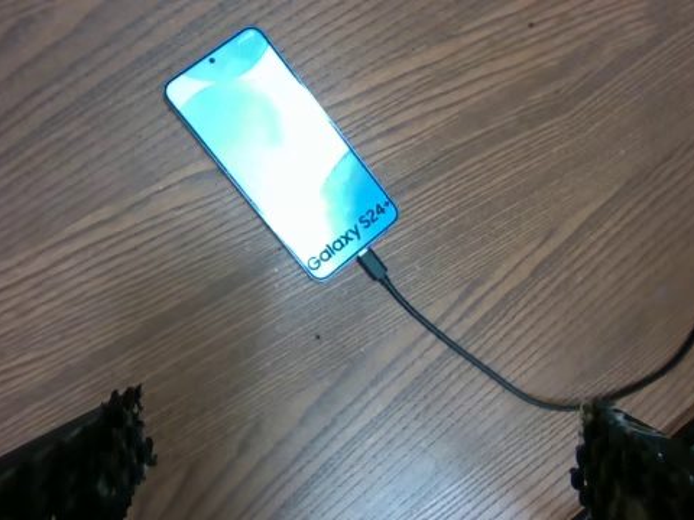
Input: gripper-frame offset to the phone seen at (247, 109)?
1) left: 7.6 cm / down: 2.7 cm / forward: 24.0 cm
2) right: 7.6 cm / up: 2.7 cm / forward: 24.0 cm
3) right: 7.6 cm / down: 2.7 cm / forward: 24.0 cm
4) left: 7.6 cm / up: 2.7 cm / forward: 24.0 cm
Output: 4
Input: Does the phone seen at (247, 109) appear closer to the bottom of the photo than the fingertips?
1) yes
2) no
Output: 2
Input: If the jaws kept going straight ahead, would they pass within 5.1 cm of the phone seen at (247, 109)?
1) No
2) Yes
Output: 1
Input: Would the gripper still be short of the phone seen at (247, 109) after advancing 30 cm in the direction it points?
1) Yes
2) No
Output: 2
